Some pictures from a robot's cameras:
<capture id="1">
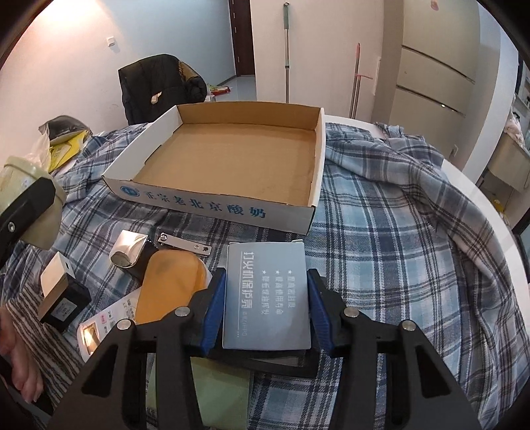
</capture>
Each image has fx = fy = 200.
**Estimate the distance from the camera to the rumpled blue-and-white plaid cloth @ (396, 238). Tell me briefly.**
Roughly 164mm.

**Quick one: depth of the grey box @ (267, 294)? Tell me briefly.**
The depth is 104mm.

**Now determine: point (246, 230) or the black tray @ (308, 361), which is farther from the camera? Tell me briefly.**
That would be point (246, 230).

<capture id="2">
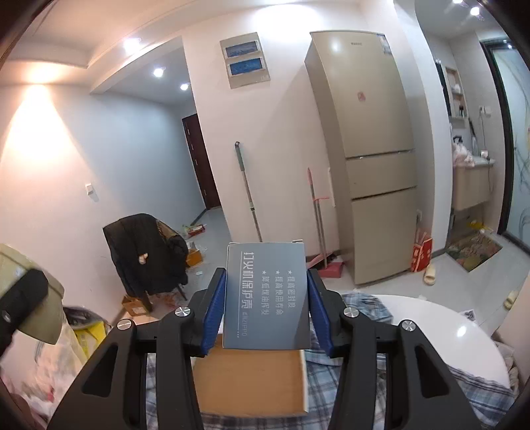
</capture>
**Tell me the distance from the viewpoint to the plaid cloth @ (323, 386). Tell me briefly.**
About 261mm from the camera.

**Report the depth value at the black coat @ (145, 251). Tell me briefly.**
That's 1317mm.

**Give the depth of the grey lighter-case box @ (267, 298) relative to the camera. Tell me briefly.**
102mm.

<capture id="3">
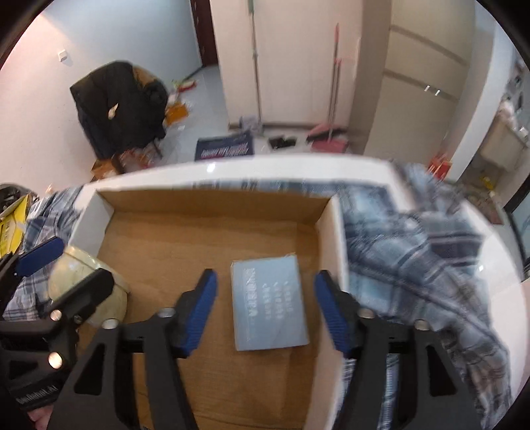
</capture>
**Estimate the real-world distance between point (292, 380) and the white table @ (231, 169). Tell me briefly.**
It comes to 220mm.

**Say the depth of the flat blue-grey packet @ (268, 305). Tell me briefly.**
That's 126mm.

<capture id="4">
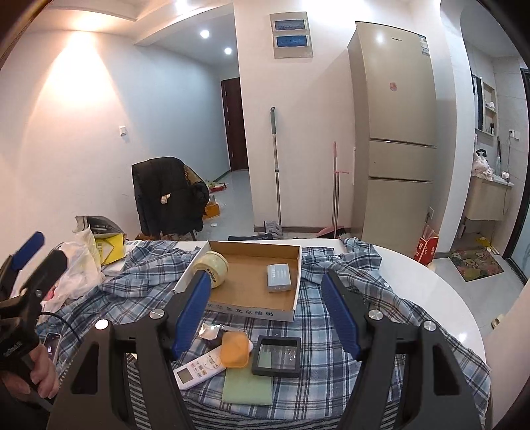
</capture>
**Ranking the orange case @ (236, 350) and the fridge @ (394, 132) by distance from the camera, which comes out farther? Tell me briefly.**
the fridge

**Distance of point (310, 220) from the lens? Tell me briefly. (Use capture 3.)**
The camera is 169mm from point (310, 220).

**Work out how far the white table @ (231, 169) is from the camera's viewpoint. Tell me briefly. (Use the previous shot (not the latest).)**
Its depth is about 232mm.

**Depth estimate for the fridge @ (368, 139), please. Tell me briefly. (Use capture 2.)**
Depth: 996mm.

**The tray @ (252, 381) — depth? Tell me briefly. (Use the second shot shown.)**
About 299mm from the camera.

